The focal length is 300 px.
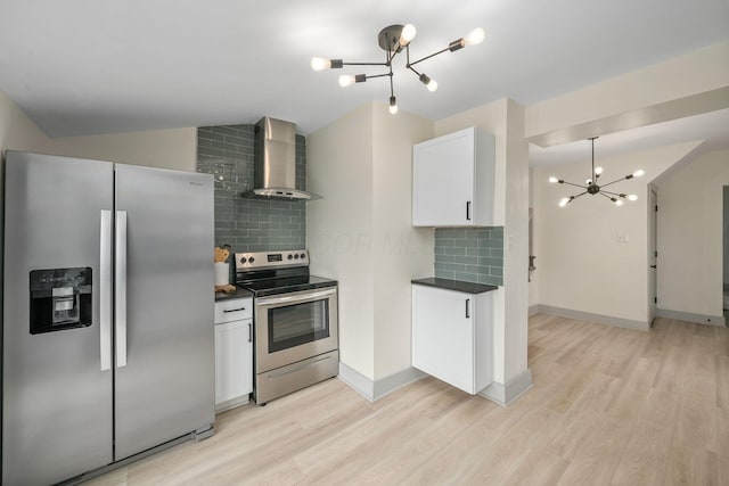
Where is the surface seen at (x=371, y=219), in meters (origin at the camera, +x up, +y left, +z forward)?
(0.20, -0.06, 2.50)

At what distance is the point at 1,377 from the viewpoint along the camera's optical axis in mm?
1446

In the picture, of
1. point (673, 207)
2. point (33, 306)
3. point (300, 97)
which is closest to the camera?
point (33, 306)

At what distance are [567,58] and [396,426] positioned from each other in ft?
8.85

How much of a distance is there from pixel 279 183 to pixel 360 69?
52.7 inches

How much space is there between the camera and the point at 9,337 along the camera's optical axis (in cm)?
144

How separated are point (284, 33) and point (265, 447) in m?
2.43

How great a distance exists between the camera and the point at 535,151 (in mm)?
4145

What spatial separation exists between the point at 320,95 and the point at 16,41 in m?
1.57

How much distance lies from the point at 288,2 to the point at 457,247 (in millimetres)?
2212

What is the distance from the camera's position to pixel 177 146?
8.62 feet

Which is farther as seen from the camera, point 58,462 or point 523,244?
point 523,244

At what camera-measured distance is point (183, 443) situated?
6.44 ft

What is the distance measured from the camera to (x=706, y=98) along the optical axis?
73.6 inches

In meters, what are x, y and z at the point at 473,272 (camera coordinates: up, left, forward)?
(-0.27, -0.98, 2.68)

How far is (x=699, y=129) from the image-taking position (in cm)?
332

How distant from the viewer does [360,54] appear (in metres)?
1.73

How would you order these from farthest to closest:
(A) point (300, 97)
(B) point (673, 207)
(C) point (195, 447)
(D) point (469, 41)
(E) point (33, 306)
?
(B) point (673, 207), (A) point (300, 97), (C) point (195, 447), (E) point (33, 306), (D) point (469, 41)

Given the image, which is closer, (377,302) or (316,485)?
(316,485)

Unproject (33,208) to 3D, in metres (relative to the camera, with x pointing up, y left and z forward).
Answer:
(0.17, 1.63, 1.47)

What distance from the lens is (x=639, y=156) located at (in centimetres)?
427

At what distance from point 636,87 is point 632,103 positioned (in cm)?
10

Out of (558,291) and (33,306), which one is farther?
(558,291)
